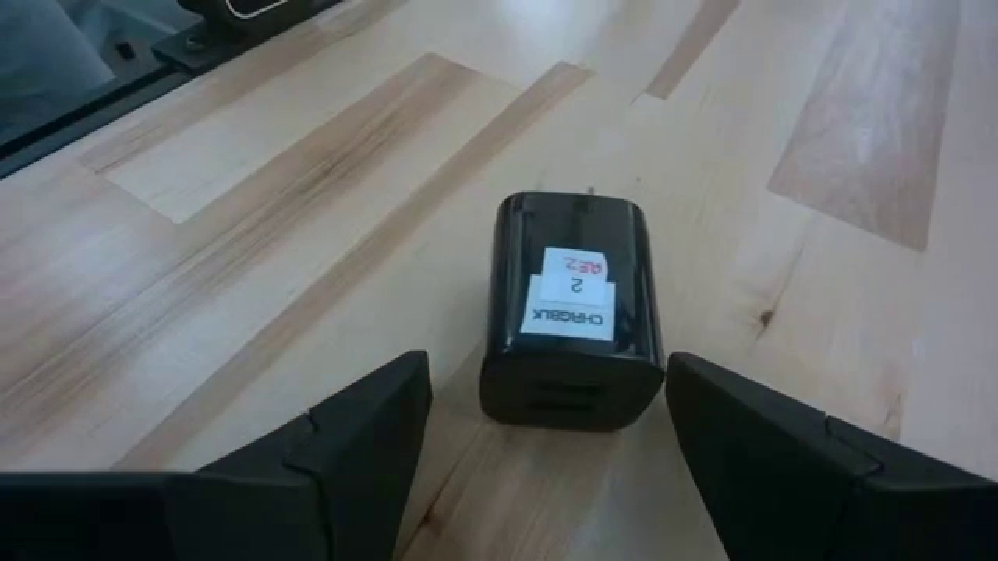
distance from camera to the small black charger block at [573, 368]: 8.7cm.
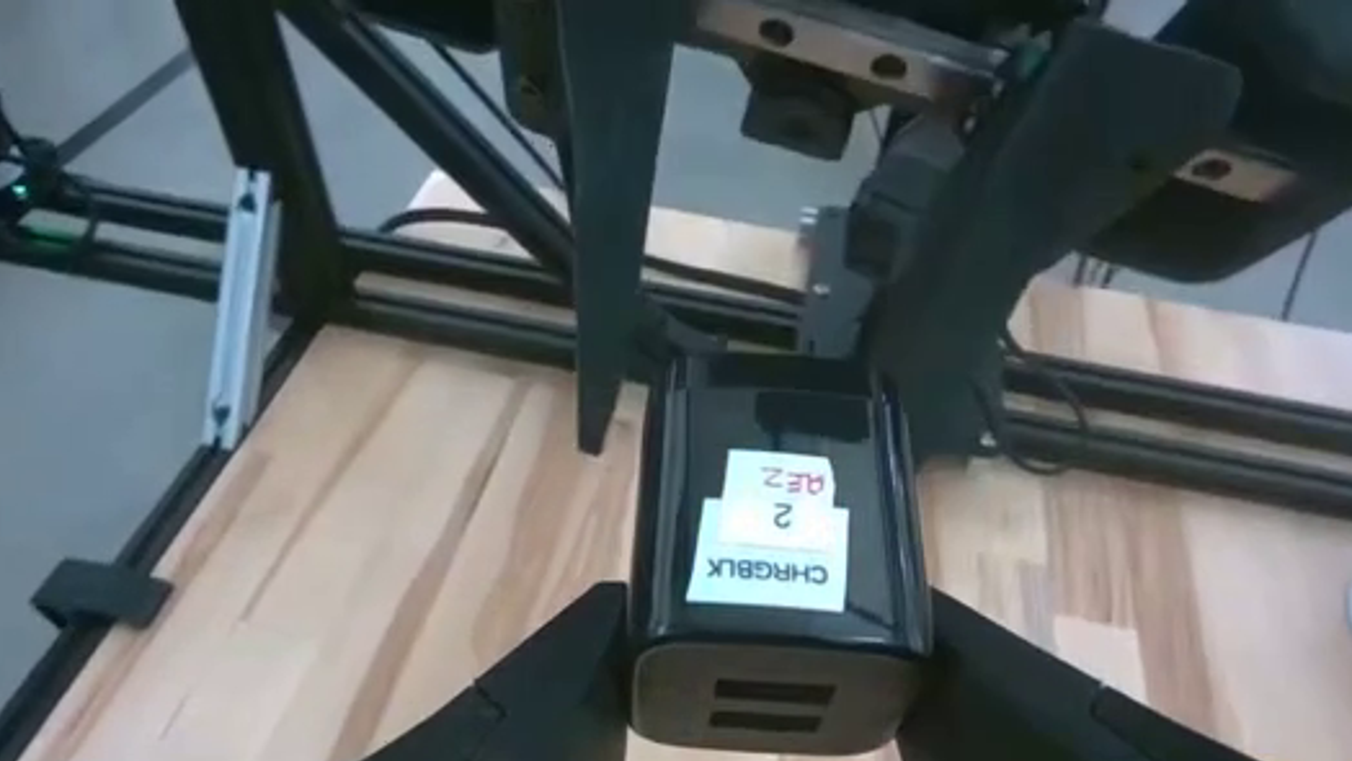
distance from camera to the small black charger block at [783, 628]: 8.0cm.
